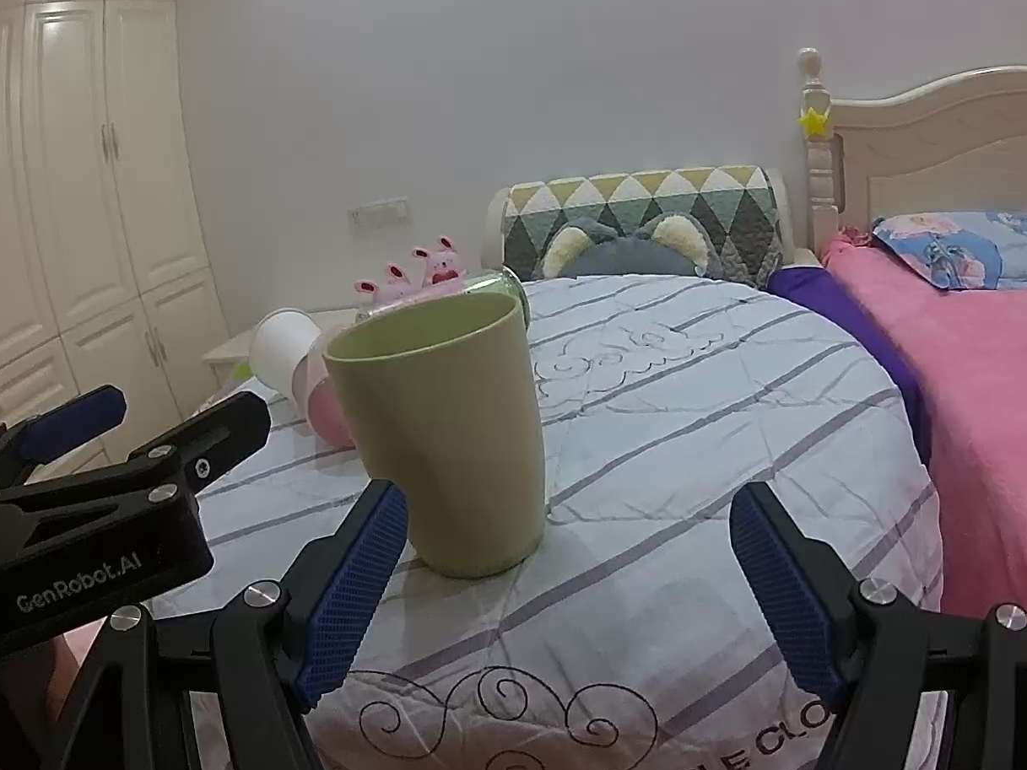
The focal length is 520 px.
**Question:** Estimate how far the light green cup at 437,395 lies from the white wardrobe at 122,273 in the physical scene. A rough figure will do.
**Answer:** ~2018 millimeters.

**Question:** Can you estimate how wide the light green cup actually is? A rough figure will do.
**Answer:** ~68 millimeters.

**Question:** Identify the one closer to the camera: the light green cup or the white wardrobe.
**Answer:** The light green cup.

